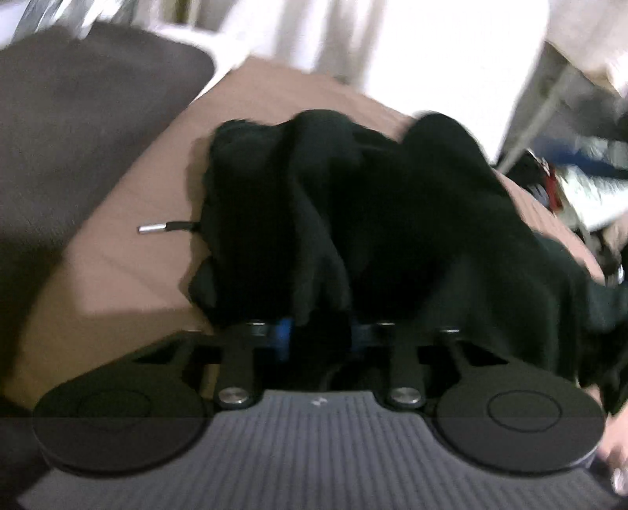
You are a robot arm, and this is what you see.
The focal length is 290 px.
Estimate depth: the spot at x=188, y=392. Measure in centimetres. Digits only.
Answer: 6
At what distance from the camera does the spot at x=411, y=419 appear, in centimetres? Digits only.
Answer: 6
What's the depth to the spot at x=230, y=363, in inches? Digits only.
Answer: 3
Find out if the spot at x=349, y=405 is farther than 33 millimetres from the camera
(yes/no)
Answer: Yes.
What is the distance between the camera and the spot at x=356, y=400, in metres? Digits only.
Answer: 0.07
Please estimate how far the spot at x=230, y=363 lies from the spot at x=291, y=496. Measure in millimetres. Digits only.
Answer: 45
